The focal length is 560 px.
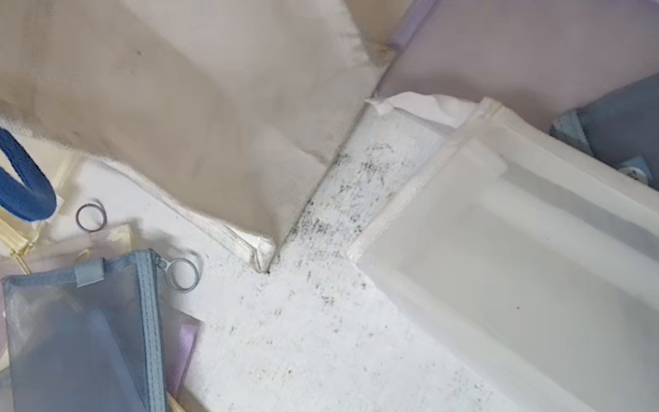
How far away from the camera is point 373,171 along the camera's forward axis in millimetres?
364

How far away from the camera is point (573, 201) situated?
0.31 m

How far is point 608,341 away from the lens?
297 millimetres

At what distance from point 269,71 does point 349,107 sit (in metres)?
0.07

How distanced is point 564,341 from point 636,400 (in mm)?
35

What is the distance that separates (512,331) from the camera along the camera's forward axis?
12.11 inches

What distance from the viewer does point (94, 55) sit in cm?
20.4

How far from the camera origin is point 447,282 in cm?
31.5

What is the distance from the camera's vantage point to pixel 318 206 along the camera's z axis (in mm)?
367

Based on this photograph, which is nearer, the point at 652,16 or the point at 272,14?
the point at 272,14

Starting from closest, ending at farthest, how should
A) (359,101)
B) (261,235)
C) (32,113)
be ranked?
(32,113) < (261,235) < (359,101)

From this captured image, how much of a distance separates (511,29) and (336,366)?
0.20m

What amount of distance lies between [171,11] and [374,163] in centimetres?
16.6

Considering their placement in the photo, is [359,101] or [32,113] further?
[359,101]

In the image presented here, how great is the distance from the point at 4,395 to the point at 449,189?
1.123 ft

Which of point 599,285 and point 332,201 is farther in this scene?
point 332,201

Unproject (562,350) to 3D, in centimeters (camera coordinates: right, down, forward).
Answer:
(10.4, 6.6, 30.0)

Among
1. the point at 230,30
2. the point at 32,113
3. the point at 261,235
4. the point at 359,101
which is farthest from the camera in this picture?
the point at 359,101

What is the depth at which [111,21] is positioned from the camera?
21.0cm

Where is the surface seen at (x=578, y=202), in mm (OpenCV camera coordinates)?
(113, 1, 314)

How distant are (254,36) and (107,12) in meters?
0.09

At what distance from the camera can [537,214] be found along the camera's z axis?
0.32 meters

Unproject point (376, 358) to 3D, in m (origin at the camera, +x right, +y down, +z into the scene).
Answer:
(0.024, 0.082, 0.333)
